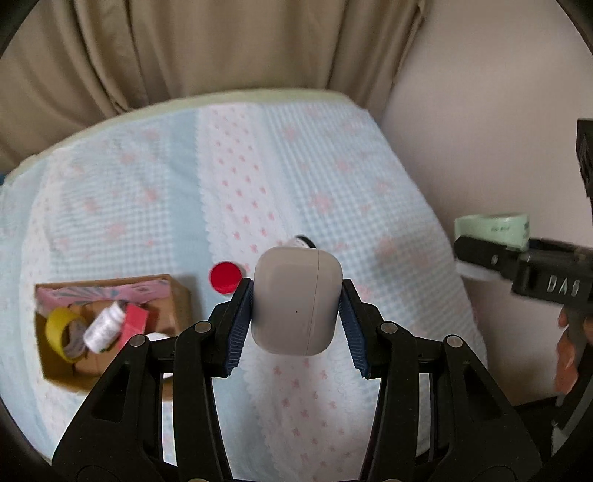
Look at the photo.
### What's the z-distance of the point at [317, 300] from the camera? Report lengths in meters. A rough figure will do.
about 0.10 meters

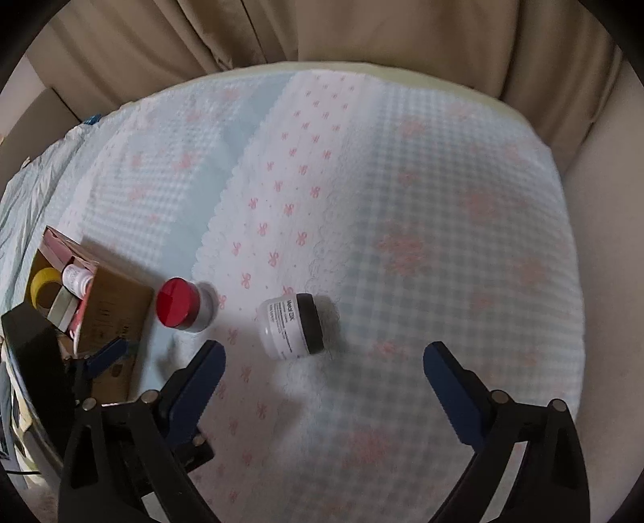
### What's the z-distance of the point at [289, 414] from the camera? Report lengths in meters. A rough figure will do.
about 0.20 meters

